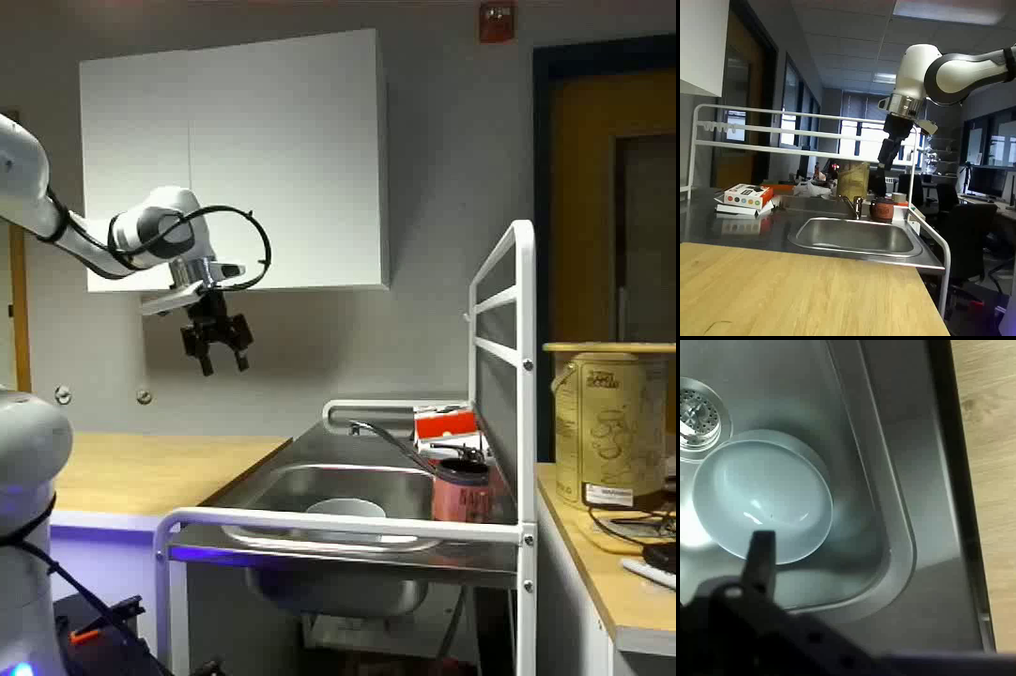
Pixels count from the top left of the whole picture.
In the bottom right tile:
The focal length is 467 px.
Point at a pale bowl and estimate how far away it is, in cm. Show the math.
Pixel: (761, 496)
Edge pixels: (693, 483), (833, 506)
Size in the image = √((833 − 693)² + (506 − 483)²) = 142 px
Physical size ≈ 17.7 cm
Depth = focal length × physical size / size in the image = 467 × 17.7 / 142 = 58.2 cm
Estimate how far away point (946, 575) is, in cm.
46.7
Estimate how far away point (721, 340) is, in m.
0.511
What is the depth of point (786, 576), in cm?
59.8
